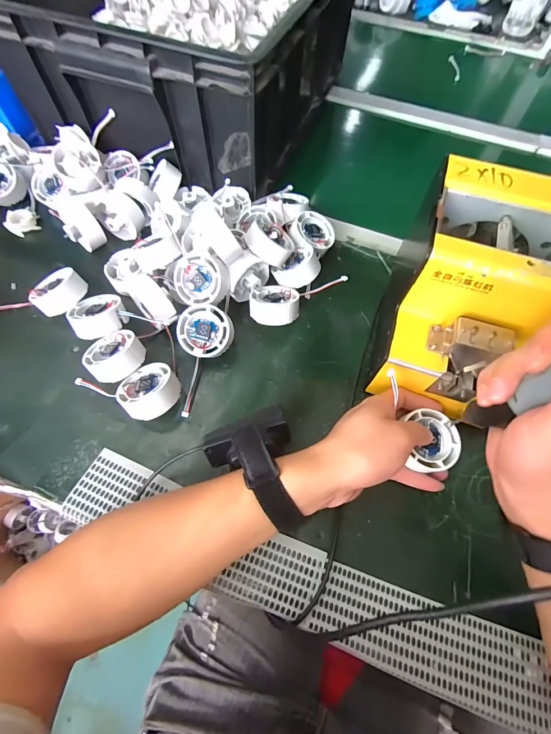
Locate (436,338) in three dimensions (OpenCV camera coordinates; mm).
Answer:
(139, -24, 287)

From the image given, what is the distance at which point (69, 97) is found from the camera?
0.432m

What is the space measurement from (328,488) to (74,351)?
306 millimetres

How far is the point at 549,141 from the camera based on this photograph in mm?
551

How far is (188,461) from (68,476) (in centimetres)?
10.9

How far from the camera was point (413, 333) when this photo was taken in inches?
11.20

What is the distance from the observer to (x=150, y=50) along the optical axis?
34.1cm

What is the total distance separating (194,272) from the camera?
351 mm

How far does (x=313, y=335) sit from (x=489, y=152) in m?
0.871

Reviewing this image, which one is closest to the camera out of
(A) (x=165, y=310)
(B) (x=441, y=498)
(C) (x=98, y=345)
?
(B) (x=441, y=498)

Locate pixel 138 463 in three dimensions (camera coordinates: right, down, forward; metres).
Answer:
(-0.130, 0.092, 0.316)

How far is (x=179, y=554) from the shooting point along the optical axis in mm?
221

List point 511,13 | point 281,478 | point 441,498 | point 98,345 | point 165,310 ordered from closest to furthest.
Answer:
point 281,478
point 441,498
point 98,345
point 165,310
point 511,13

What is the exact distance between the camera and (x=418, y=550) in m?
0.287

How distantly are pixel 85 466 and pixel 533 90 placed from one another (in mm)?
1125

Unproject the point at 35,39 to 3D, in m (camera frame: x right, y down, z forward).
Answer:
(-0.265, -0.362, 0.369)

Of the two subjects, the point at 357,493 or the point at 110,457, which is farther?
the point at 110,457

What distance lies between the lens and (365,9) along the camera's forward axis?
77.3 centimetres

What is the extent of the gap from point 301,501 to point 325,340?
186 mm

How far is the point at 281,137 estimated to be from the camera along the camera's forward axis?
0.500 meters

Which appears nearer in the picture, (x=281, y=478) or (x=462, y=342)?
(x=281, y=478)

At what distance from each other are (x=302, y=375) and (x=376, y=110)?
559 millimetres
